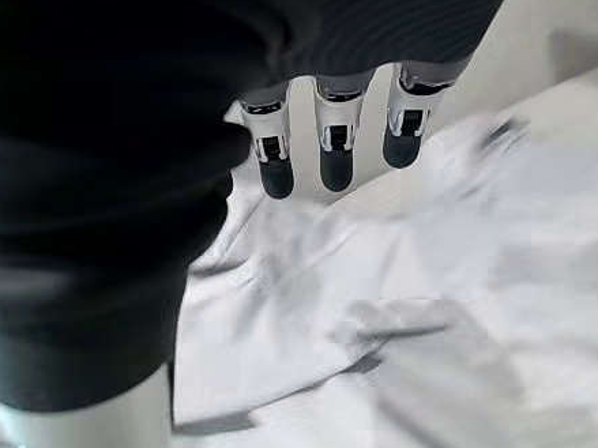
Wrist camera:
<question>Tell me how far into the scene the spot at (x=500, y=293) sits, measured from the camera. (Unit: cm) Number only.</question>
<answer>21.2</answer>
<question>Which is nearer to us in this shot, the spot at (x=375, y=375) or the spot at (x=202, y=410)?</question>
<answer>spot at (x=375, y=375)</answer>
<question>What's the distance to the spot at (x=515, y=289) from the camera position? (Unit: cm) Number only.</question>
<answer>21.0</answer>
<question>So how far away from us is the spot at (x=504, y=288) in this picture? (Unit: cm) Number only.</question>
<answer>21.3</answer>
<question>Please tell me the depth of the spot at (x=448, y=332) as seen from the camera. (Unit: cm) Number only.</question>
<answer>21.5</answer>
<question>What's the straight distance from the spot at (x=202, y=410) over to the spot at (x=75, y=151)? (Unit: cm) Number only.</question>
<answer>25.6</answer>
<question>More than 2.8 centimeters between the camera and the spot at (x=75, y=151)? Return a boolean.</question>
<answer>true</answer>
